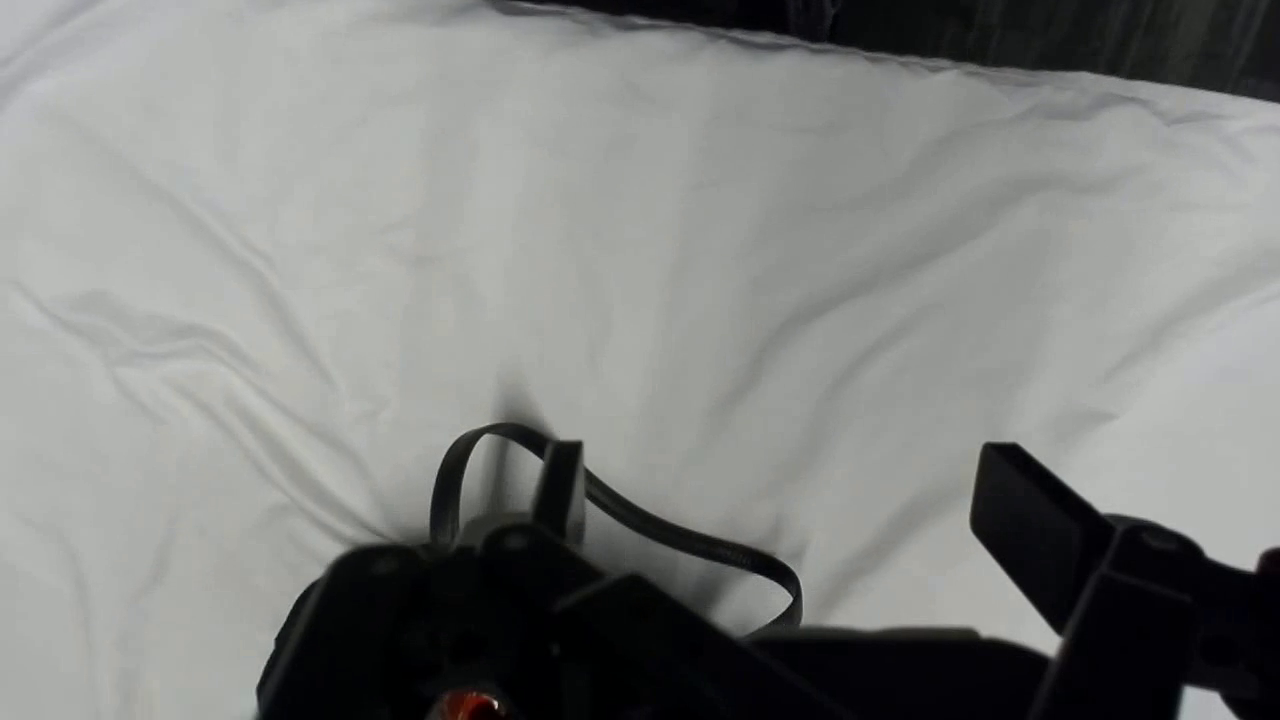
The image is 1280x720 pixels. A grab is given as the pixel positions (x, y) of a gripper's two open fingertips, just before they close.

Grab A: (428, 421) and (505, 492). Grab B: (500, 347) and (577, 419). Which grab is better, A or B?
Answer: A

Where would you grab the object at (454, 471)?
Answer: [[447, 424], [495, 469]]

